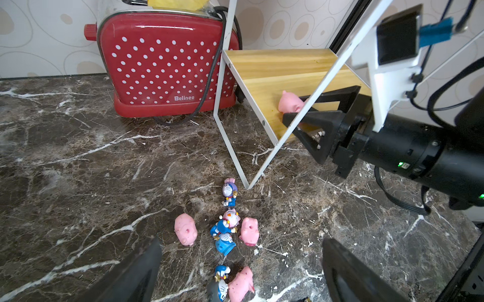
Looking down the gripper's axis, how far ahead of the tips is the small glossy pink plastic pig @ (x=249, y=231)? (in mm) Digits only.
139
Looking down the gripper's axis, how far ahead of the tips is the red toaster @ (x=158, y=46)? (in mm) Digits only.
260
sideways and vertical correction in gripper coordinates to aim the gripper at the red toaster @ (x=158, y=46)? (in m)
left by 0.134 and up by 0.106
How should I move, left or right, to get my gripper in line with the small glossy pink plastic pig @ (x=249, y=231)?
right
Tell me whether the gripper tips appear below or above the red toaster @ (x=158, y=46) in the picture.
below
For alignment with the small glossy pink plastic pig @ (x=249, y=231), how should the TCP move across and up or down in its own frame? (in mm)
right by 16 and down by 158
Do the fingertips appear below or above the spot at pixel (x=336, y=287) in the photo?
above
